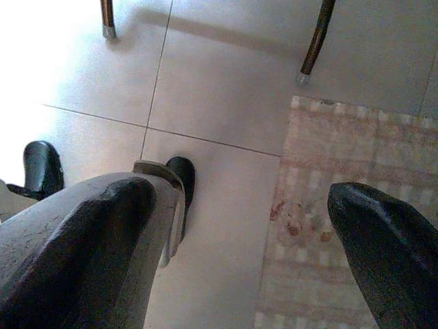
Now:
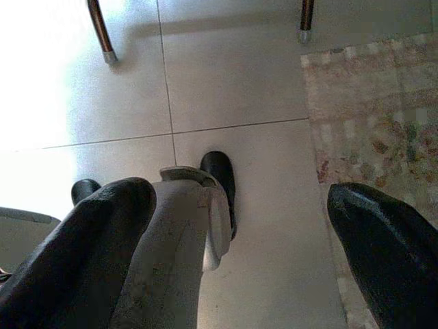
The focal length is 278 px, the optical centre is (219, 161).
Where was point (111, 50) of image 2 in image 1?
[111, 26]
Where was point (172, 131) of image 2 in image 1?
[147, 125]
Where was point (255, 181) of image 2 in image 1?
[211, 198]
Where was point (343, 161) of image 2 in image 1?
[299, 207]
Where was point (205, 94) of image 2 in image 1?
[191, 101]
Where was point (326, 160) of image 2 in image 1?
[283, 201]
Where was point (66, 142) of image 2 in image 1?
[39, 100]
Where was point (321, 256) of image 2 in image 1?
[249, 287]
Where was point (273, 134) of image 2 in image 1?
[242, 160]
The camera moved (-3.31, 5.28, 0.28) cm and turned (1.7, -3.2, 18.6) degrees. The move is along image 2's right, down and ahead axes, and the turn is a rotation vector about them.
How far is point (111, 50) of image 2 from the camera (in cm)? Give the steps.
Match in image 1: (111, 26)
Lens distortion: small
Without the rotation = (111, 26) rotated by (-1.7, 3.2, -18.6) degrees = (95, 76)
Shift in y = 76 - 50 = 26 px
Pixels from centre = 76 - 161 = -85 px
Depth = (focal length * move down - pixels from centre * move ahead) / shift = (278 * 5.28 - (-85) * 0.28) / 26 = (1467.84 - (-23.8)) / 26 = 1491.64 / 26 = 57.4 cm
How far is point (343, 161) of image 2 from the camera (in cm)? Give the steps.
Match in image 1: (299, 207)
Lens distortion: small
Without the rotation = (299, 207) rotated by (-1.7, 3.2, -18.6) degrees = (328, 185)
Shift in y = 185 - 161 = 24 px
Pixels from centre = 185 - 161 = 24 px
Depth = (focal length * move down - pixels from centre * move ahead) / shift = (278 * 5.28 - 24 * 0.28) / 24 = (1467.84 - 6.72) / 24 = 1461.12 / 24 = 60.9 cm
